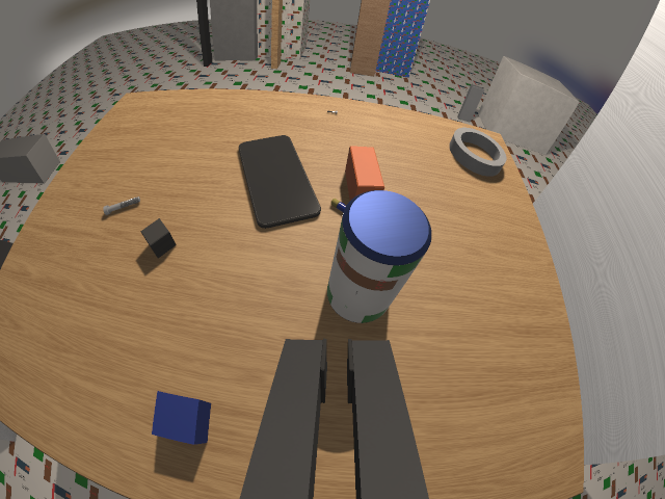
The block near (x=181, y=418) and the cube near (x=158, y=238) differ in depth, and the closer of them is the block.
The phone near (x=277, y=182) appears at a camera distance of 373 millimeters.
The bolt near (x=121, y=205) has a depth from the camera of 329 millimeters.
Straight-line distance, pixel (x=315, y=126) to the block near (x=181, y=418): 435 millimeters.
